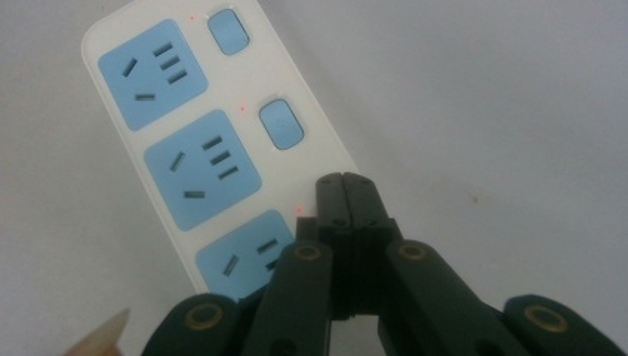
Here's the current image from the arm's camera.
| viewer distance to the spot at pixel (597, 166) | 13.6 cm |
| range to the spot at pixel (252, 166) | 11.4 cm |
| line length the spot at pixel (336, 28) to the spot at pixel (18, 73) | 15.6 cm |
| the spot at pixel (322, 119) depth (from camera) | 11.5 cm |
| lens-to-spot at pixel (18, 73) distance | 15.6 cm |
